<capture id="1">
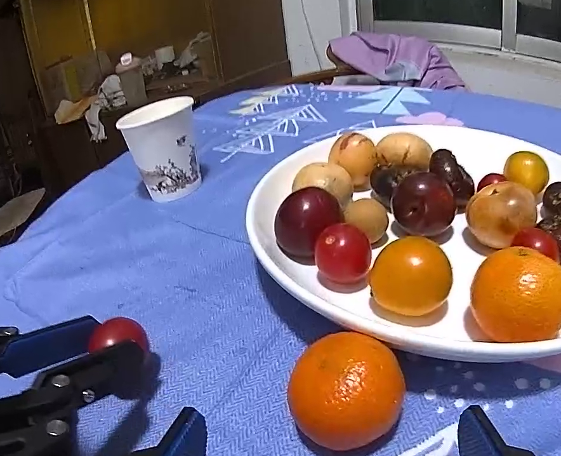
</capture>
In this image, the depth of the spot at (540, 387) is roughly 13.7cm.
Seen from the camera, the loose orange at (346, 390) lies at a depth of 12.1cm.
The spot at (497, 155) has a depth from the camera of 29.1cm.
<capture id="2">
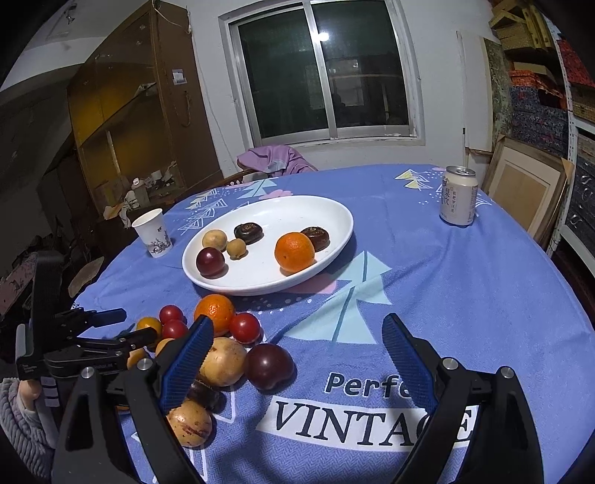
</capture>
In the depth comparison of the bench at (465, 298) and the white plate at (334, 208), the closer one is the bench.
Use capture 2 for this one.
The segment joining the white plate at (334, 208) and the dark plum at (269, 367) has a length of 26.9cm.
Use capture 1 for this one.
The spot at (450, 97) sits 49.8cm from the camera.
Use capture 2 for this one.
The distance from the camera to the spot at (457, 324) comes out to 17.5cm.
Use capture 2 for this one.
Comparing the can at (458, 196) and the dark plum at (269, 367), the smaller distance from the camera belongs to the dark plum.
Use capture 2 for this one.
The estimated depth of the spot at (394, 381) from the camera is 15.0cm.
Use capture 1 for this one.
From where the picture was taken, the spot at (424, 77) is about 95.8cm away.
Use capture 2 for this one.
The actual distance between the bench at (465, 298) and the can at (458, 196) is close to 17.4cm.
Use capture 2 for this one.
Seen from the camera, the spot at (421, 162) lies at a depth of 121.1cm.
